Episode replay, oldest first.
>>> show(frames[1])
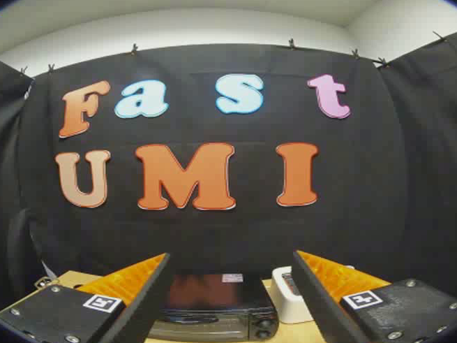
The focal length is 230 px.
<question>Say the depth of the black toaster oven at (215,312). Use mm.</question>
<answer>The camera sees the black toaster oven at (215,312) at a depth of 354 millimetres.</answer>
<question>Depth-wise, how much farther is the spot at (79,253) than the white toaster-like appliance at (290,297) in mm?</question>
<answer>Depth-wise, the spot at (79,253) exceeds the white toaster-like appliance at (290,297) by 307 millimetres.</answer>
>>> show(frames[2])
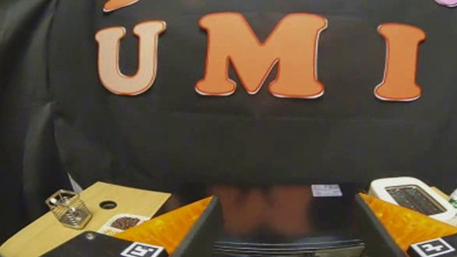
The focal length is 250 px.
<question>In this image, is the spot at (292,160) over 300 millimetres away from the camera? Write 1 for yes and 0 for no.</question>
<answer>1</answer>
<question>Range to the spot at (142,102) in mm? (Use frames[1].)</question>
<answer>The camera is separated from the spot at (142,102) by 758 millimetres.</answer>
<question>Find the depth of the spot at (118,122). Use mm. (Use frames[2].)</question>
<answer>The estimated depth of the spot at (118,122) from the camera is 790 millimetres.</answer>
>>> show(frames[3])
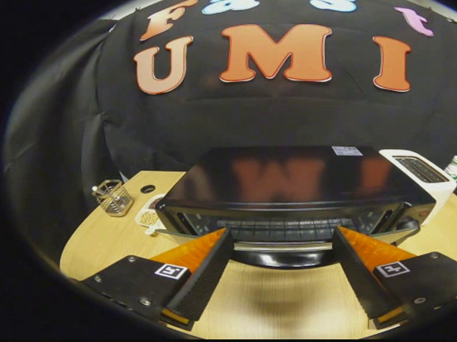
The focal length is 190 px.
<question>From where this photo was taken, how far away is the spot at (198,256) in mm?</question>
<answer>The photo places the spot at (198,256) at a depth of 109 millimetres.</answer>
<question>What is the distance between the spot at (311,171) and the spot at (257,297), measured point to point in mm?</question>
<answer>In the real scene, the spot at (311,171) and the spot at (257,297) are separated by 247 millimetres, point to point.</answer>
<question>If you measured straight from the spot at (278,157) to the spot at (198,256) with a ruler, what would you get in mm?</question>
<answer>The 3D distance between the spot at (278,157) and the spot at (198,256) comes to 234 millimetres.</answer>
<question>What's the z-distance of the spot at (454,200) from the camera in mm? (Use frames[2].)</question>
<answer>The z-distance from the camera to the spot at (454,200) is 360 millimetres.</answer>
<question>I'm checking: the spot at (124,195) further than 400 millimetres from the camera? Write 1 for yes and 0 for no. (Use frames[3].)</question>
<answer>1</answer>
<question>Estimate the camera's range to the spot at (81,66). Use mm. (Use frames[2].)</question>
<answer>By my estimate, the spot at (81,66) is 763 millimetres from the camera.</answer>
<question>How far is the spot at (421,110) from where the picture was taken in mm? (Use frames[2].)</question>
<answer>The photo places the spot at (421,110) at a depth of 560 millimetres.</answer>
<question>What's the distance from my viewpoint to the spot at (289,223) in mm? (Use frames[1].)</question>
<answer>The distance between the lens and the spot at (289,223) is 742 millimetres.</answer>
